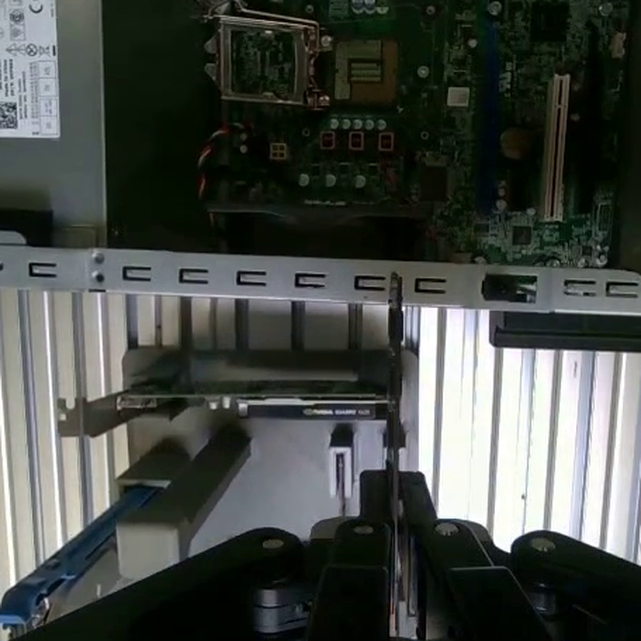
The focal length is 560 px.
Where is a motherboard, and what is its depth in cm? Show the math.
Location: (451, 110)
Opposite edges: (220, 113), (617, 120)
Span in the image = √((617 − 220)² + (120 − 113)²) = 397 px
Real span ≈ 24.5 cm
Distance = focal length × real span ÷ span in the image = 560 × 24.5 ÷ 397 = 34.6 cm
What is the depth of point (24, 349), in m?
0.391
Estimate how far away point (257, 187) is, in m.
0.358
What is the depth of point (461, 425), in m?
0.381
